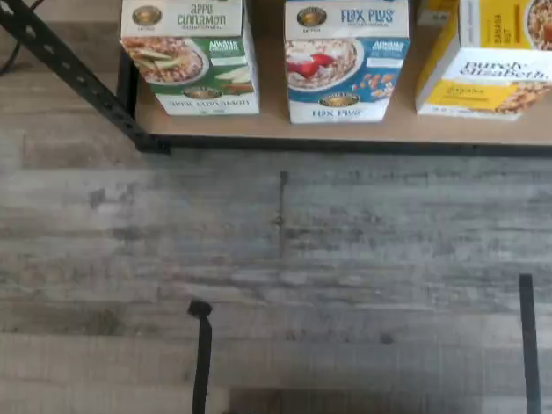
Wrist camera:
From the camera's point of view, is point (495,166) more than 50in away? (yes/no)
No.
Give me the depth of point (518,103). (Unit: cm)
64.5
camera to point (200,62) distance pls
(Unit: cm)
57.3
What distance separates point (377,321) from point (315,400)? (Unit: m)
0.140
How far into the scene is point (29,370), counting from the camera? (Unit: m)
0.773
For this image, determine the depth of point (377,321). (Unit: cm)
74.8
